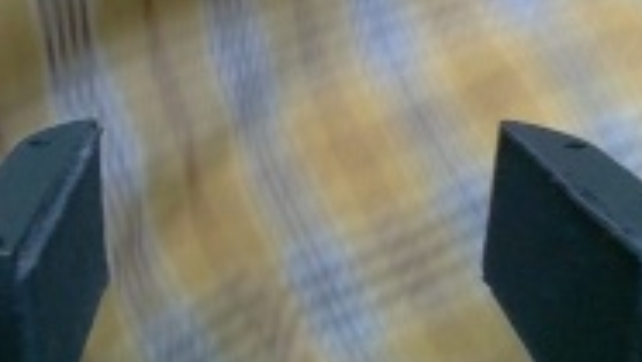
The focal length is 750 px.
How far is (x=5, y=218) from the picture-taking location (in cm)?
7.5

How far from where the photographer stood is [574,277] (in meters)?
0.09

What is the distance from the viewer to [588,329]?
8.6cm

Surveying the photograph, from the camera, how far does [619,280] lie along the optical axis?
8.1 centimetres
